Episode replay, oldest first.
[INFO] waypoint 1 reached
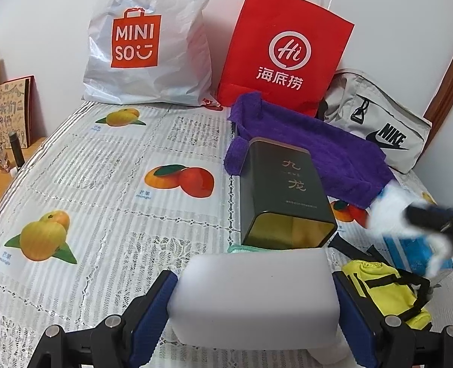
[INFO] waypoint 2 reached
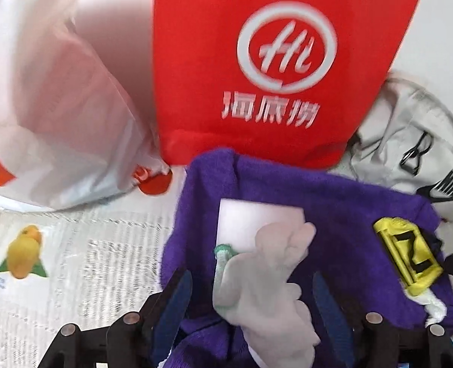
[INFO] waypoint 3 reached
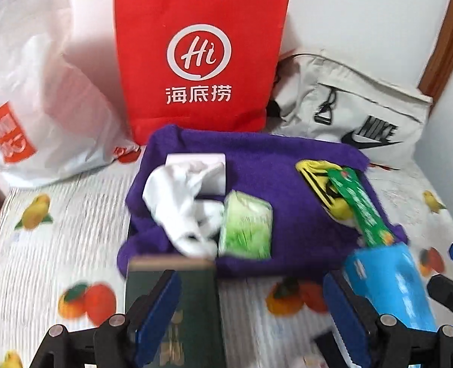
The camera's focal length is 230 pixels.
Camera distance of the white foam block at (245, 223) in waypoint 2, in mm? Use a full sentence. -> The white foam block at (245, 223) in waypoint 2 lies at roughly 197 mm from the camera.
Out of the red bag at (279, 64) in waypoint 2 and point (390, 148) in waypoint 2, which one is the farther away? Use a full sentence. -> Between the red bag at (279, 64) in waypoint 2 and point (390, 148) in waypoint 2, the greater distance from the camera belongs to point (390, 148) in waypoint 2.
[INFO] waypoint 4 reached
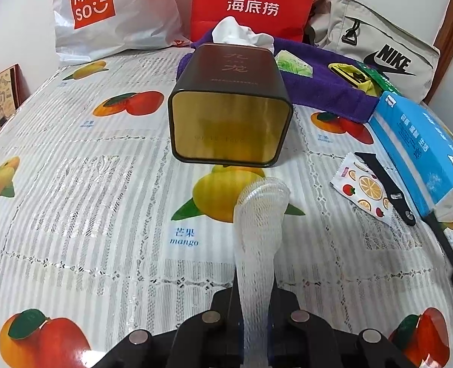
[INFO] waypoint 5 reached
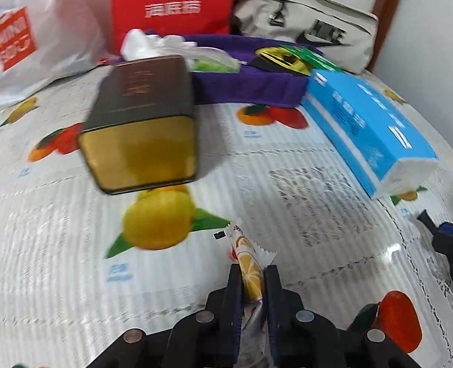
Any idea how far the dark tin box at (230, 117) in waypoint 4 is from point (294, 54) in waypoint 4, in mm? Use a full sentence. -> Between the dark tin box at (230, 117) in waypoint 4 and point (294, 54) in waypoint 4, the distance is 335 mm.
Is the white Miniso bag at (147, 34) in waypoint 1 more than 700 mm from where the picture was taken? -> No.
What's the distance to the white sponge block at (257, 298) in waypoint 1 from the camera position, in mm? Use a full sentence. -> The z-distance from the camera to the white sponge block at (257, 298) in waypoint 1 is 94 mm.
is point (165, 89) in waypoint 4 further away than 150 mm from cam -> Yes.
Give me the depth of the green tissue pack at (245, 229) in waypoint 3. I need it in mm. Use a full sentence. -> Seen from the camera, the green tissue pack at (245, 229) in waypoint 3 lies at a depth of 239 mm.
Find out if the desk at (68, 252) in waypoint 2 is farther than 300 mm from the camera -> No.
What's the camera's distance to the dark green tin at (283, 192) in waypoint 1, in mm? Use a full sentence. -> From where the picture was taken, the dark green tin at (283, 192) in waypoint 1 is about 201 mm away.
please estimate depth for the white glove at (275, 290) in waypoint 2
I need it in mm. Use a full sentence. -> The scene depth at the white glove at (275, 290) in waypoint 2 is 134 mm.
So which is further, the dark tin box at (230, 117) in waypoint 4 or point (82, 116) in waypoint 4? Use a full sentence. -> Of the pair the dark tin box at (230, 117) in waypoint 4 and point (82, 116) in waypoint 4, the one farther out is point (82, 116) in waypoint 4.
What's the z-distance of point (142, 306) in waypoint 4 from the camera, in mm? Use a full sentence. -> The distance between the lens and point (142, 306) in waypoint 4 is 105 mm.
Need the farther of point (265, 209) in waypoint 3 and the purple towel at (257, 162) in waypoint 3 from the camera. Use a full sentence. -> Between point (265, 209) in waypoint 3 and the purple towel at (257, 162) in waypoint 3, the one lying at greater depth is the purple towel at (257, 162) in waypoint 3.
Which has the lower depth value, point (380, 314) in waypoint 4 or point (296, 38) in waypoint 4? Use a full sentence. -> Of point (380, 314) in waypoint 4 and point (296, 38) in waypoint 4, nearest the camera position is point (380, 314) in waypoint 4.
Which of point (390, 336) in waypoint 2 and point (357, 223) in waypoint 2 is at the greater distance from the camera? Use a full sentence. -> Of point (390, 336) in waypoint 2 and point (357, 223) in waypoint 2, the one farther from the camera is point (357, 223) in waypoint 2.
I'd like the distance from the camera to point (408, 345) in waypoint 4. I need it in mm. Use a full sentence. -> Point (408, 345) in waypoint 4 appears at a camera distance of 88 mm.
